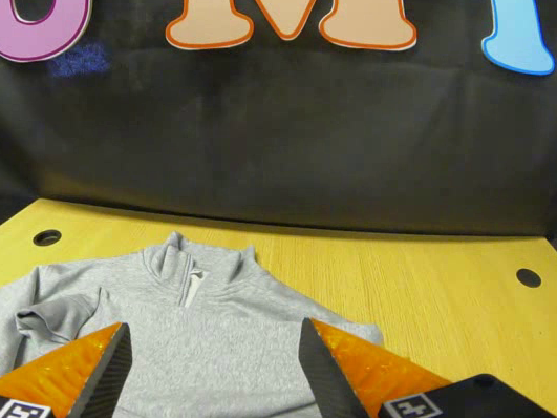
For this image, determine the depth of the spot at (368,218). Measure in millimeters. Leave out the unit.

558

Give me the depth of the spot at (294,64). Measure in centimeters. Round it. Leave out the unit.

44

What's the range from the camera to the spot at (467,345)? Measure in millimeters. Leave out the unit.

349

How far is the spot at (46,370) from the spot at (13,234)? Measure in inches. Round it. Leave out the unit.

23

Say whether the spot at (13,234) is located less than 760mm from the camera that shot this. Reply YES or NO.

YES.

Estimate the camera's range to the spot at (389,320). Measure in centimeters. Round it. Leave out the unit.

40

